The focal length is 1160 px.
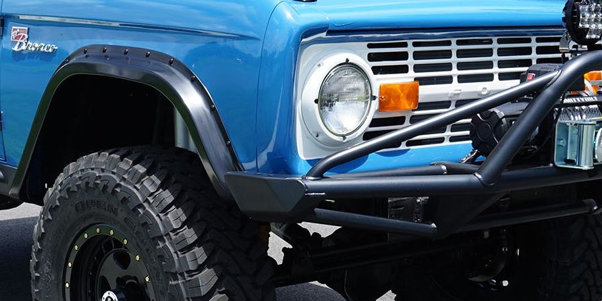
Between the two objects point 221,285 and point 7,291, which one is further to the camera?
point 7,291

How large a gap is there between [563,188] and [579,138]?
1.49 ft

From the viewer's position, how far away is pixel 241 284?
3455 millimetres

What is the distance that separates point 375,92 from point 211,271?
71 centimetres

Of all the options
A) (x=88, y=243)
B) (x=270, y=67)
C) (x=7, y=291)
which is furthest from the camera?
(x=7, y=291)

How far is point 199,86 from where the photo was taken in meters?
3.44

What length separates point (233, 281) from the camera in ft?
11.3

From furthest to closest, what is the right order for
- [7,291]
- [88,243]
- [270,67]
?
1. [7,291]
2. [88,243]
3. [270,67]

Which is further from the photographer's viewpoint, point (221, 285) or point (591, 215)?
point (591, 215)

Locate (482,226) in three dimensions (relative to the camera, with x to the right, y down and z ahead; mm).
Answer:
(535, 224, 3521)

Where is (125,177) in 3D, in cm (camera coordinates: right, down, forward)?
(-55, 8, 358)

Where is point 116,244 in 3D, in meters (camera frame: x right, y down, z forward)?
(-0.60, 0.31, 3.77)

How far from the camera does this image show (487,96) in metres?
3.50

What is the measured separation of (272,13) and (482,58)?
75cm

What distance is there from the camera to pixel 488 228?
3699mm

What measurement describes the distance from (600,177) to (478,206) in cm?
48

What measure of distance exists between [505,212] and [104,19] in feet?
4.64

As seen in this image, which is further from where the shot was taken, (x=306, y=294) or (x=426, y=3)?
(x=306, y=294)

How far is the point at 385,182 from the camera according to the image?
3.17m

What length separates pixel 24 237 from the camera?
23.5 feet

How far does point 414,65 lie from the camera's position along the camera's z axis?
3.47 metres

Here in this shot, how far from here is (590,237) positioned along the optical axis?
4540mm

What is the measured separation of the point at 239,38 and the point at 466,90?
2.42ft
